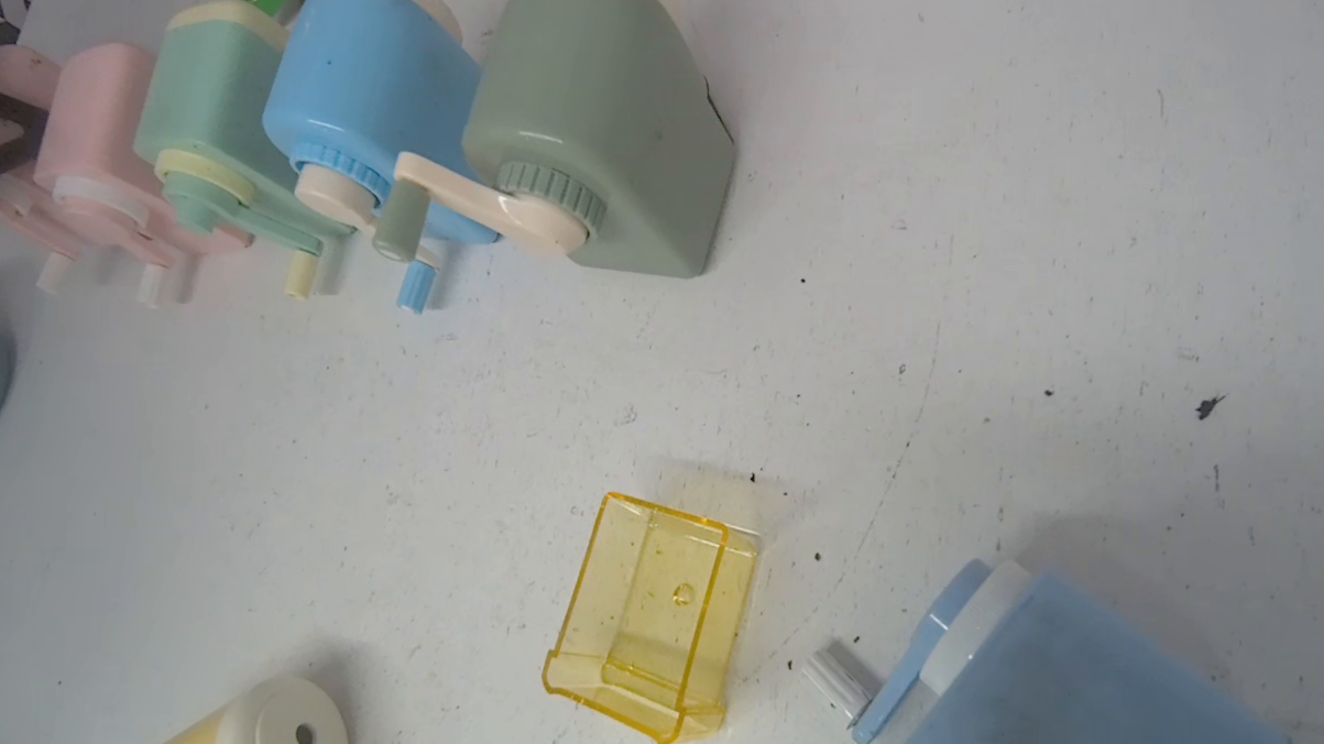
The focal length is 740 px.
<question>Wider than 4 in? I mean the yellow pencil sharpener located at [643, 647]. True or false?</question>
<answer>False</answer>
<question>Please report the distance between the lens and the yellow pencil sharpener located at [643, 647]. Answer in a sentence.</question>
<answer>Seen from the camera, the yellow pencil sharpener located at [643, 647] lies at a depth of 9.1 in.</answer>
